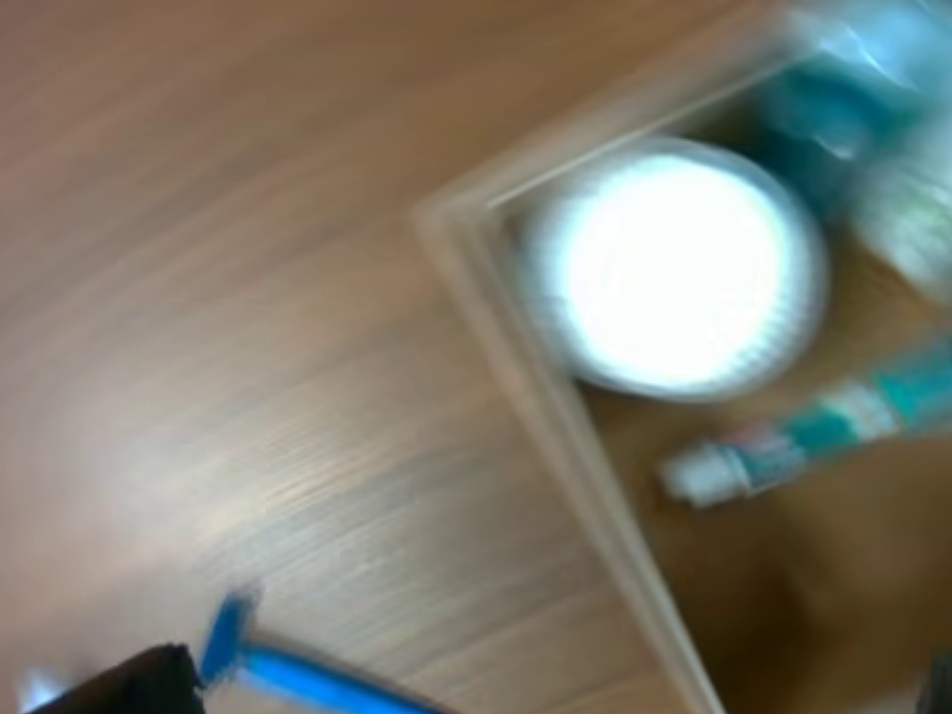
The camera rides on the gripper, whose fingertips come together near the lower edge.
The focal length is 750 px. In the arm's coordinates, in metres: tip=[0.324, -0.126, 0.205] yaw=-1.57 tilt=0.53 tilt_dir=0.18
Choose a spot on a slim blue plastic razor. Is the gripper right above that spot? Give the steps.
Slim blue plastic razor: pixel (322, 685)
Going straight down, the gripper lands at: (612, 533)
Error right in the picture ≈ -0.117 m
Error up in the picture ≈ -0.062 m
Picture right, in the arm's axes = (cos(yaw), sin(yaw)) = (cos(-1.57), sin(-1.57)) = (0.001, -1.000)
Picture up, in the arm's axes = (-sin(yaw), cos(yaw)) = (1.000, 0.001)
Move = error right × picture right + error up × picture up = -0.117 × (0.001, -1.000) + (-0.062) × (1.000, 0.001) = (-0.062, 0.117) m
New position = tip + move = (0.324, -0.126) + (-0.062, 0.117) = (0.262, -0.009) m
Length of the move = √((-0.062)² + 0.117²) = 0.132 m
Lined up (within 0.02 m)? 0.132 ≥ 0.02, so no
